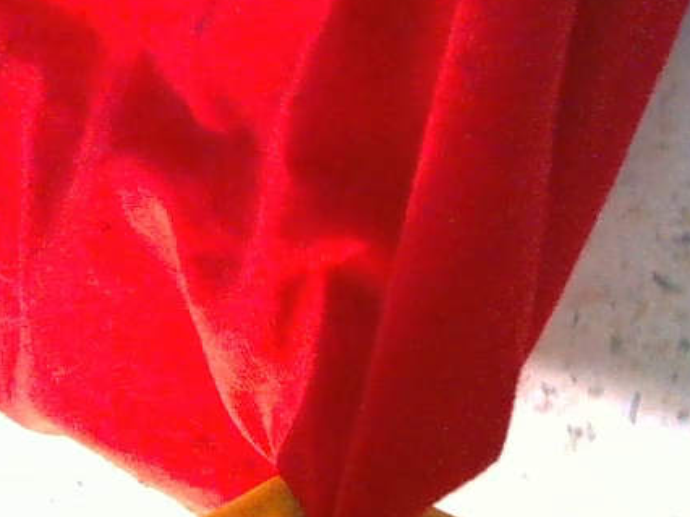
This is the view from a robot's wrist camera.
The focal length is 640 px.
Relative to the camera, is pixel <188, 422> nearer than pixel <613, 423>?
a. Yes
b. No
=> b
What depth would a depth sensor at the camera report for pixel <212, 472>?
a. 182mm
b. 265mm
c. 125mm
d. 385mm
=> c
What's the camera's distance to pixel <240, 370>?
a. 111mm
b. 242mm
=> a
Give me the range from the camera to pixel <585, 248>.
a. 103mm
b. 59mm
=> a
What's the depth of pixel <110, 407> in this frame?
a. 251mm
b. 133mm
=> b
